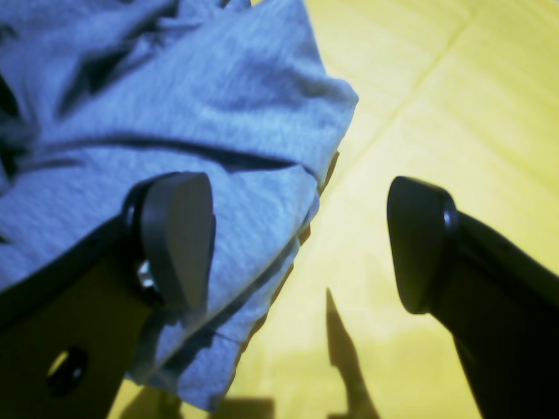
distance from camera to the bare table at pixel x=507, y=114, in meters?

Estimated at 0.328 m.

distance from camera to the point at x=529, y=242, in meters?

Estimated at 0.273 m.

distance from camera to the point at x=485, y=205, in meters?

Estimated at 0.279 m.

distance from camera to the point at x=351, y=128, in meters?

Estimated at 0.280 m.

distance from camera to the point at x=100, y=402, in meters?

Estimated at 0.070 m.

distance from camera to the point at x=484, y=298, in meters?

Estimated at 0.065 m.

